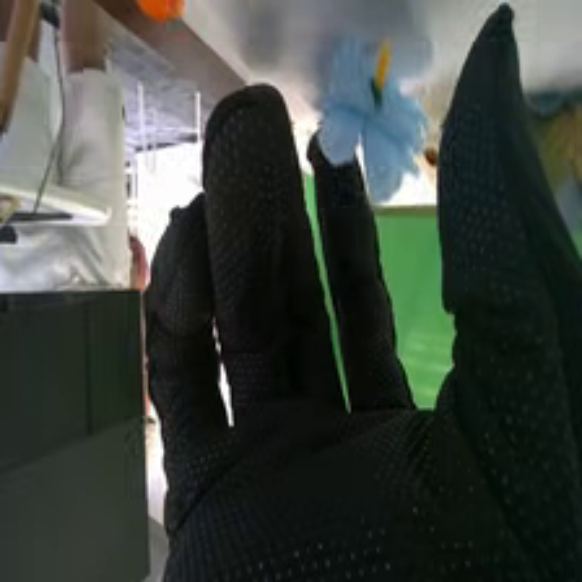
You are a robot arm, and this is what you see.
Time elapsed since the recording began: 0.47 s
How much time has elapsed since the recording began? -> 0.47 s
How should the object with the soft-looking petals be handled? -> It should be grasped gently so that its petals are not crushed or bent.
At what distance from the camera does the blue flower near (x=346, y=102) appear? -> 0.109 m
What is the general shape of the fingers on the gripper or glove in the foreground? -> The fingers are long and narrow, with rounded or tapered tips.
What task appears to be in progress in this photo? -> Possibly reaching for a flower
